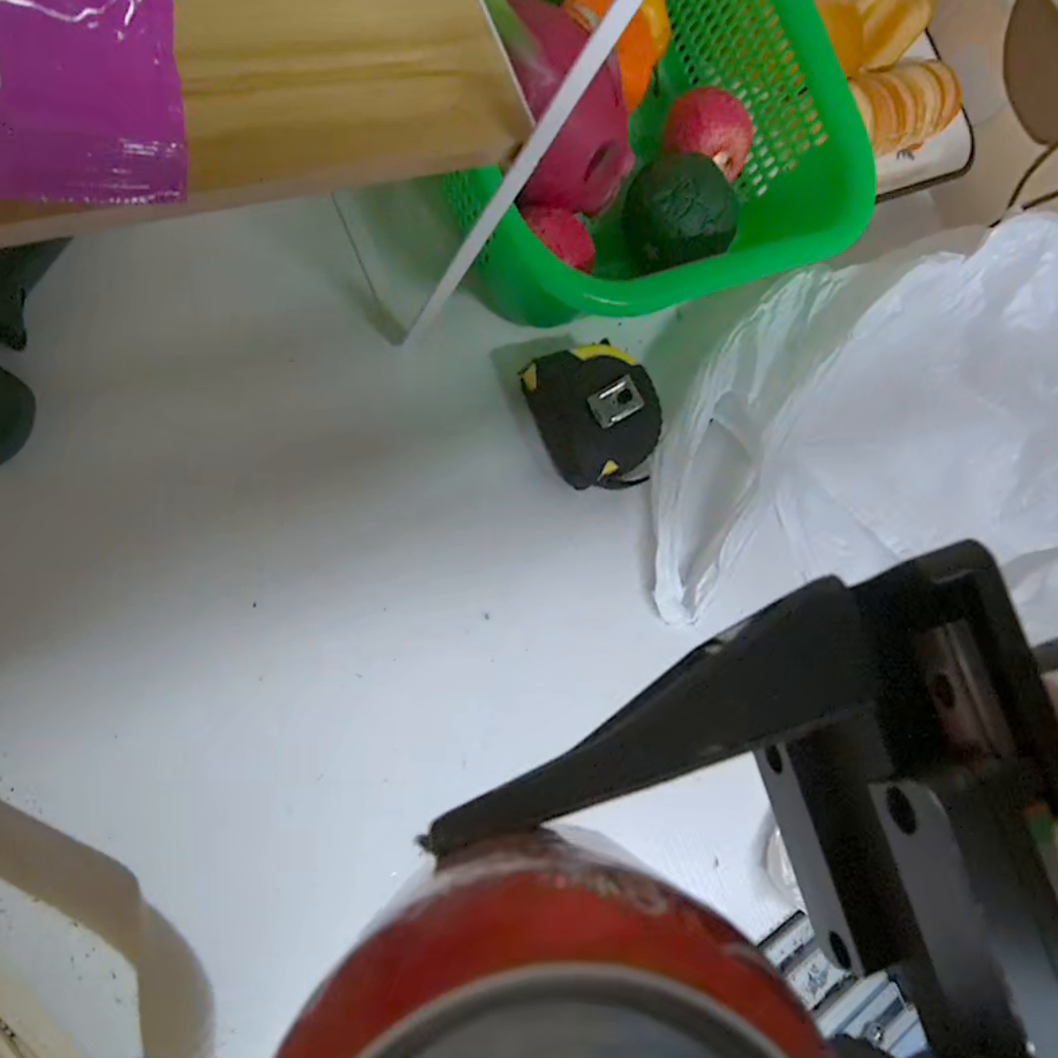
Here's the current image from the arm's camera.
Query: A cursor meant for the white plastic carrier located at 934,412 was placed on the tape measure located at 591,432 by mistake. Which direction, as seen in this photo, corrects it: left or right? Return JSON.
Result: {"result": "right"}
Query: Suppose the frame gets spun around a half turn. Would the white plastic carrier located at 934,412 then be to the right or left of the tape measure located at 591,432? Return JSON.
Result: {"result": "left"}
